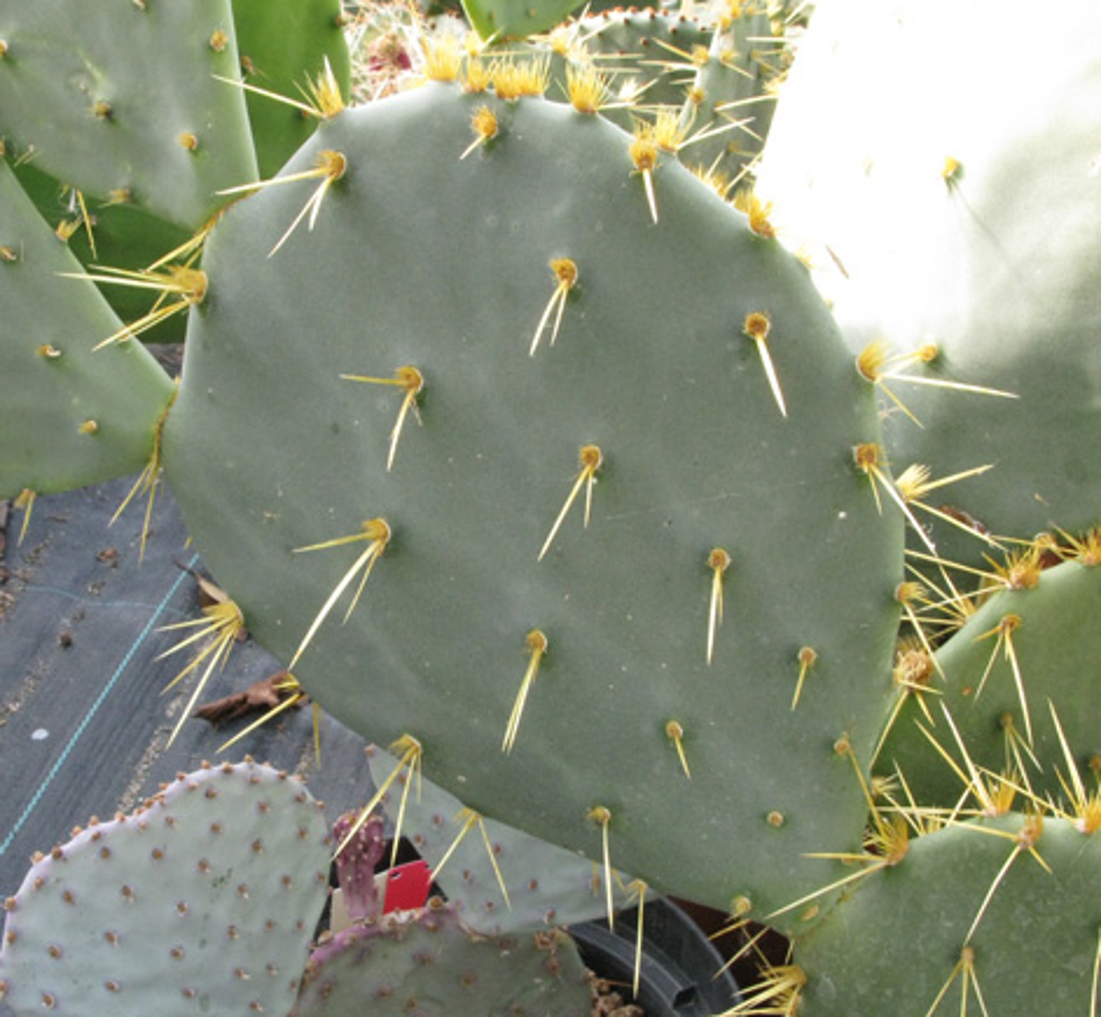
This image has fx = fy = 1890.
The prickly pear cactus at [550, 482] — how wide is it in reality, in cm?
Around 19.3 cm, I'd say.
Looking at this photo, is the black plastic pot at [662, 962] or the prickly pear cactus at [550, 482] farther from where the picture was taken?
That would be the black plastic pot.
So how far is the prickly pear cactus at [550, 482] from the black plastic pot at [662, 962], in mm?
It's about 306 mm.
